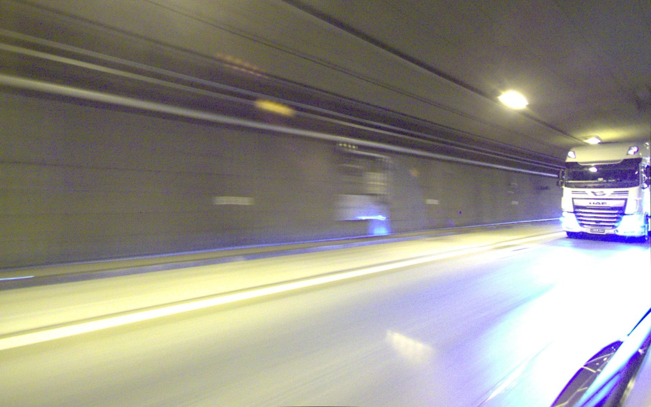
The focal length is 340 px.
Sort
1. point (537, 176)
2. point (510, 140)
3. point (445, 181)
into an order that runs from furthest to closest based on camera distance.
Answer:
point (537, 176) > point (510, 140) > point (445, 181)

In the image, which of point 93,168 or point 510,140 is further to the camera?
point 510,140

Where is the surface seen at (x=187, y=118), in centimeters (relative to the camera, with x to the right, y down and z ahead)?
(-341, -200, 861)

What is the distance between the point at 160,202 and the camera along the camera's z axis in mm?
8089

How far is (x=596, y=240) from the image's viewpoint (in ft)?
42.1

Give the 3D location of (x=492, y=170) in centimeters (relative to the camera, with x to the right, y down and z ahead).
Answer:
(1027, -167, 2019)

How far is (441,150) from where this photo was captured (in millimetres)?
16638

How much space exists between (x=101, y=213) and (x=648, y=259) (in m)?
13.3

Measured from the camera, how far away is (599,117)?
14.6m

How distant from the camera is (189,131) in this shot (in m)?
8.64

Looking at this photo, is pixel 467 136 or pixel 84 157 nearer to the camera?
pixel 84 157

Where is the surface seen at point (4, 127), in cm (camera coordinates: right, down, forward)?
(-593, -130, 631)

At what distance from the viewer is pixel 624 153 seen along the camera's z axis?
12.7 m

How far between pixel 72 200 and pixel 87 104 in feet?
6.57

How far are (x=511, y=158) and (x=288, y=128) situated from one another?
54.2 ft

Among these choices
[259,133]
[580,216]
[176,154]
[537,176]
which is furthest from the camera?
[537,176]

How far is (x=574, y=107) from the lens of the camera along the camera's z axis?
1297cm

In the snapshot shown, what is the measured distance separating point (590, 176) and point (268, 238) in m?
13.9

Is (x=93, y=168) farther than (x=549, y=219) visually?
No

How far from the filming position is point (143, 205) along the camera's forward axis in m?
7.82

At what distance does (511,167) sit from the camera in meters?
21.4

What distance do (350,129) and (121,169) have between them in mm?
7509

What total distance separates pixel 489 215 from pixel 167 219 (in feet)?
58.6
